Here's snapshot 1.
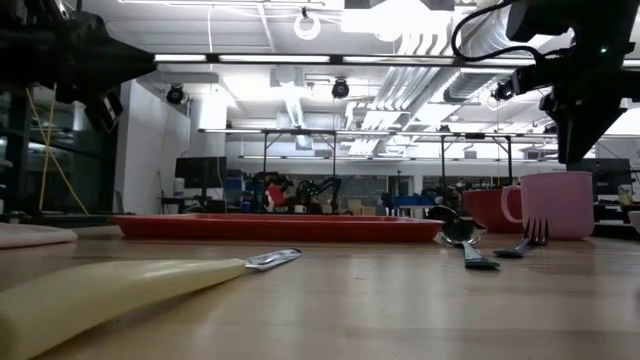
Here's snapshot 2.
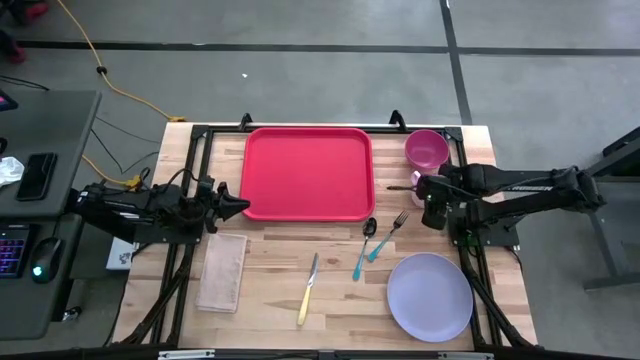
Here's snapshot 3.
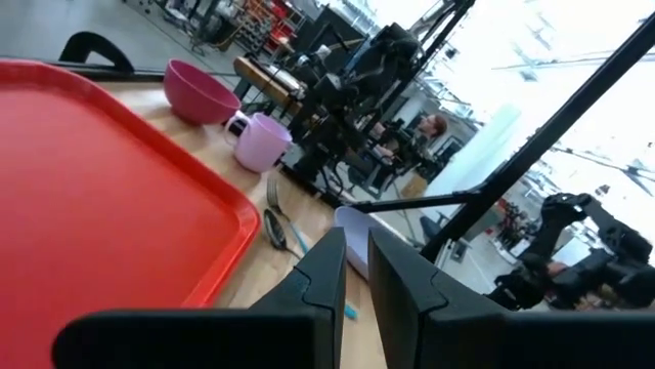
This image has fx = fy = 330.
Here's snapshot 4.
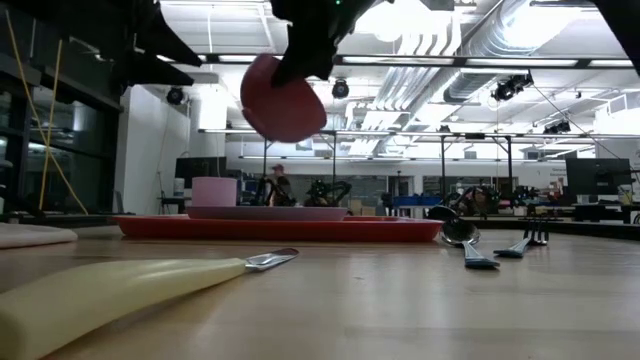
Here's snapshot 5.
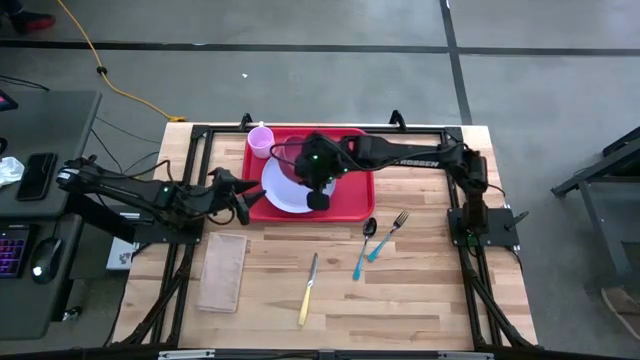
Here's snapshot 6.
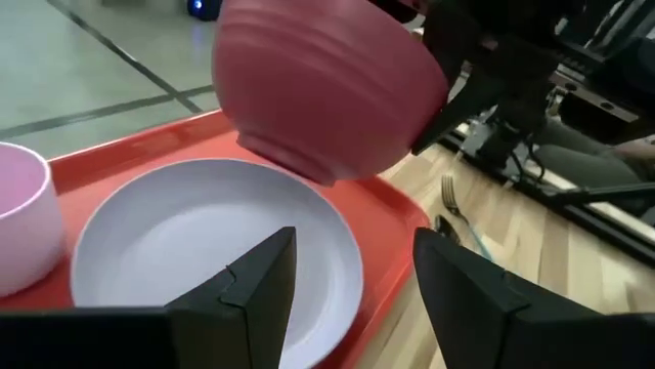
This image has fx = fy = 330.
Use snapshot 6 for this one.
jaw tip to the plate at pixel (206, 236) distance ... 0.276 m
